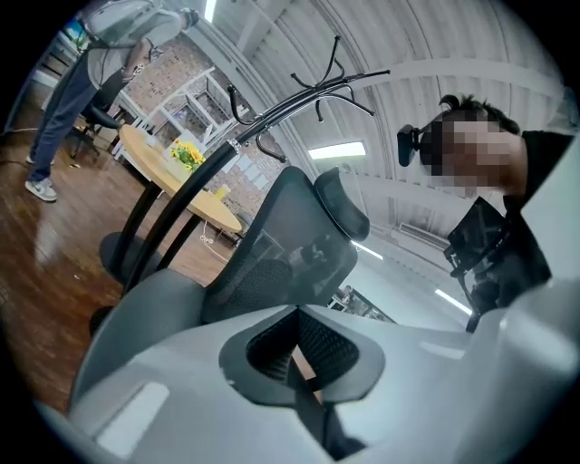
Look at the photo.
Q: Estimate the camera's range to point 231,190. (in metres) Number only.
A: 2.422
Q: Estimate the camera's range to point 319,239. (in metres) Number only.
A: 0.454
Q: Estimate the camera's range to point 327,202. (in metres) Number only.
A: 0.450
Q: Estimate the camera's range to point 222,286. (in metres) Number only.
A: 0.288
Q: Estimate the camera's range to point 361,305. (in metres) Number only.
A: 3.371
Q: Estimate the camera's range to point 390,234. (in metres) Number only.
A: 2.573
